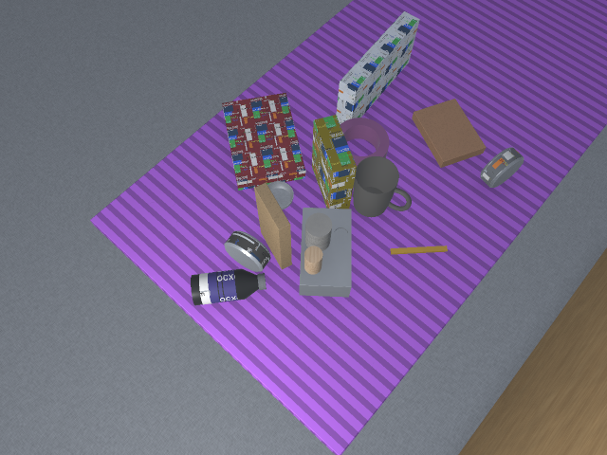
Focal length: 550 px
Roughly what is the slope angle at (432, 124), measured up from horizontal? 0 degrees
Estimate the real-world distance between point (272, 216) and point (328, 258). 157 mm
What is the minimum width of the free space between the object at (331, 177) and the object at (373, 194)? 5 mm
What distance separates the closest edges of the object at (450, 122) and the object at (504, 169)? 42 mm
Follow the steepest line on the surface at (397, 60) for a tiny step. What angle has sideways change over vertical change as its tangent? 0 degrees
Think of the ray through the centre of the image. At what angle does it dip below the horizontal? 64 degrees
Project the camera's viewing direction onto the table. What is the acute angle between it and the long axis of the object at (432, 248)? 86 degrees
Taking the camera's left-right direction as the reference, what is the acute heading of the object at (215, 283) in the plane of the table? 8 degrees
